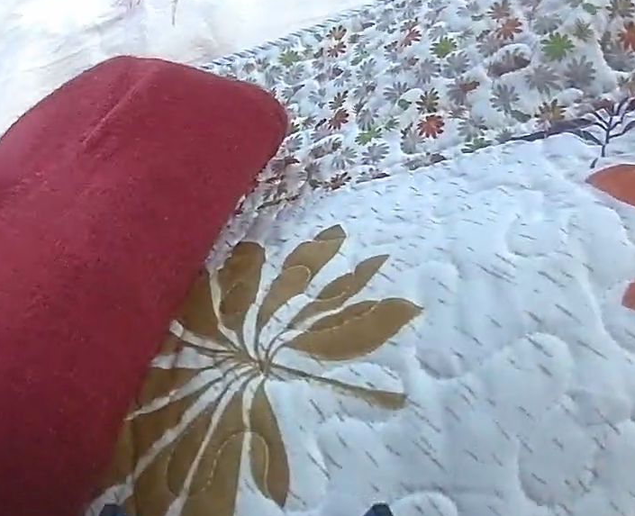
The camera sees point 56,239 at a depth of 172 mm.
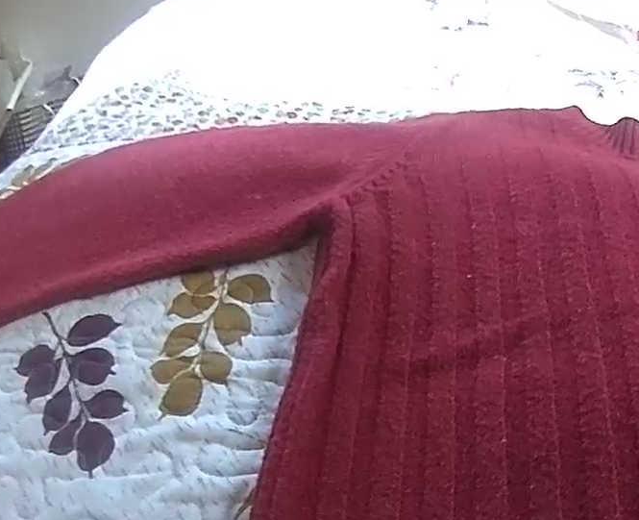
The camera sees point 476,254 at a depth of 317 mm.
